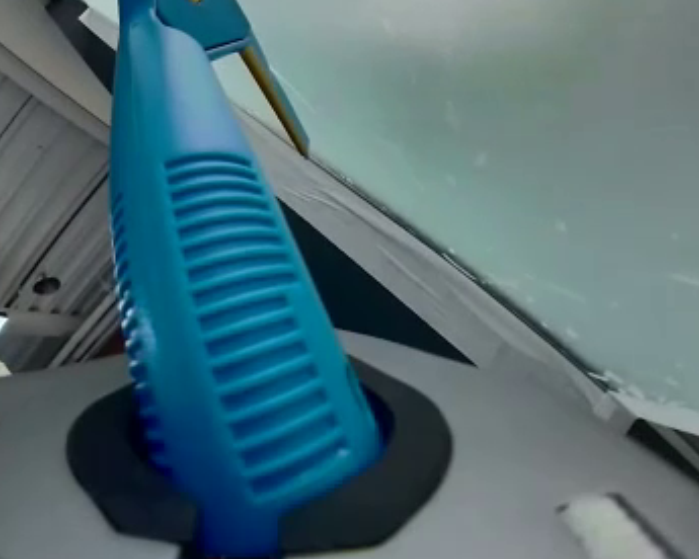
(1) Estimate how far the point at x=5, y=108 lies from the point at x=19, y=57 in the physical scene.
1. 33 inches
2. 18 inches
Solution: 2
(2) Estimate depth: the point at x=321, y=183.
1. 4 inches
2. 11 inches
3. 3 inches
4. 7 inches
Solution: 2
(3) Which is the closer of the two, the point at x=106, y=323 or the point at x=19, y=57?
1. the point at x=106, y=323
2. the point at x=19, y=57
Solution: 2
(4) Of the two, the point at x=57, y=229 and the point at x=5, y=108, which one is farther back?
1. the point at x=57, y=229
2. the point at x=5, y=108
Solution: 1
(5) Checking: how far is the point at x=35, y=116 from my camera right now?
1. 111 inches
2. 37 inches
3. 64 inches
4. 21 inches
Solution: 2
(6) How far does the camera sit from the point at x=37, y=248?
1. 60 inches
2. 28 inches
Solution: 1
